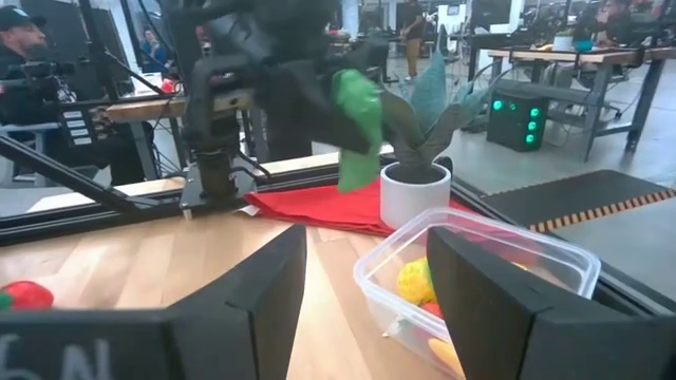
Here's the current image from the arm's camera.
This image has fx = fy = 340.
Operator: Turned a quarter turn clockwise, would the plant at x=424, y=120 sit above the red fruit at x=32, y=296 in the picture?
Robot: No.
Operator: Looking from the camera, on which side of the plant would you find the red fruit at x=32, y=296, left or right?
Robot: Left.
